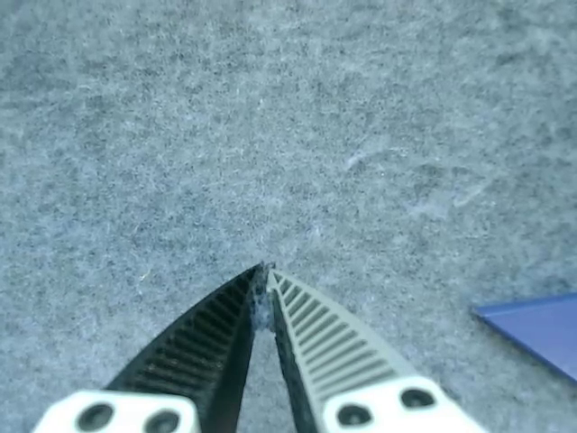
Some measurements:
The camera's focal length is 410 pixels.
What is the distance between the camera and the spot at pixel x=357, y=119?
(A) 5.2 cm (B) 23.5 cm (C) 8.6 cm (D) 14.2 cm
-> D
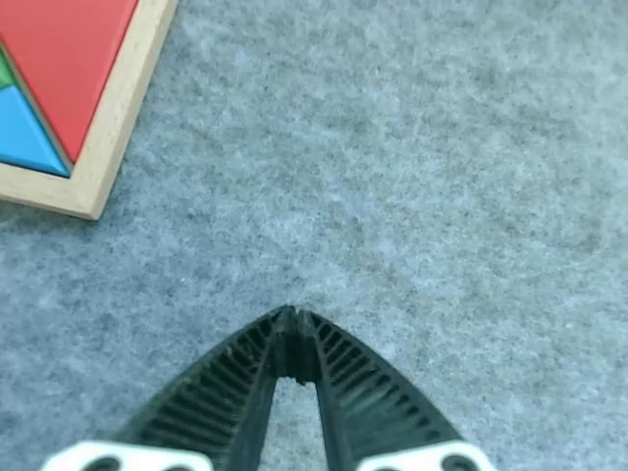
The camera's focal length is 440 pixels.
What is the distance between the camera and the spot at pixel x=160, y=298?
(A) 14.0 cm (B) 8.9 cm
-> A
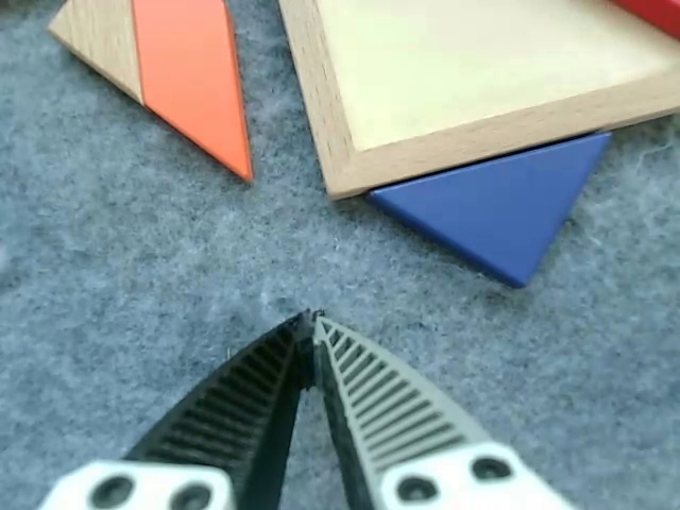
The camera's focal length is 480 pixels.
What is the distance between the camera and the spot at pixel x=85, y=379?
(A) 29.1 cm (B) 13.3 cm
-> B
